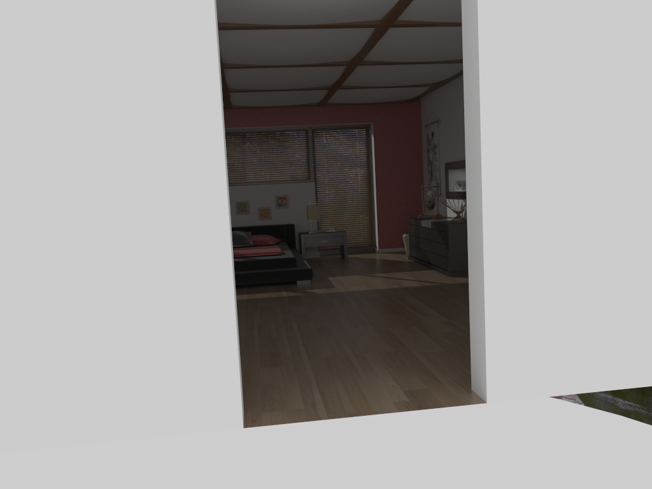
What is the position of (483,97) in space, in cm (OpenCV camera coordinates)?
(74, -69, 266)

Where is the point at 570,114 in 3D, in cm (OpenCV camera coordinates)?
(118, -63, 272)

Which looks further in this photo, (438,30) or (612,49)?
(438,30)

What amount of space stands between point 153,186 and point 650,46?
2.45 metres

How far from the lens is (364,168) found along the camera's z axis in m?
9.32

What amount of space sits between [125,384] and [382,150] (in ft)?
23.3

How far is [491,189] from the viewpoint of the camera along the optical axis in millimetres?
2706

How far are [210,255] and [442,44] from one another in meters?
3.48

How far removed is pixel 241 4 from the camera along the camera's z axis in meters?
3.74

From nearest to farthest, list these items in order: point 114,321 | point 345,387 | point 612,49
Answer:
point 114,321 < point 612,49 < point 345,387

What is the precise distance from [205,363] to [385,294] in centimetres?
332

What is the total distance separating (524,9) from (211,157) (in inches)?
63.6

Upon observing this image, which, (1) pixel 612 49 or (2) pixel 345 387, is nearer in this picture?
(1) pixel 612 49

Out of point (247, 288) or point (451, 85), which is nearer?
point (247, 288)

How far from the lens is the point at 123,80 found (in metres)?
2.44

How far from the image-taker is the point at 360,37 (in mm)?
4828

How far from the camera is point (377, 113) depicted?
9.02 m

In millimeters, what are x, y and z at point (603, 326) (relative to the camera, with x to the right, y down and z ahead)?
(1400, 416, 2851)

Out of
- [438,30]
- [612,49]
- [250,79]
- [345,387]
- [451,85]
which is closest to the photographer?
[612,49]

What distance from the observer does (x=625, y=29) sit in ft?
8.92

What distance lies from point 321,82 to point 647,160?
14.7ft

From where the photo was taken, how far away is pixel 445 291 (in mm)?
5721

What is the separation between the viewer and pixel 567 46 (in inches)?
106
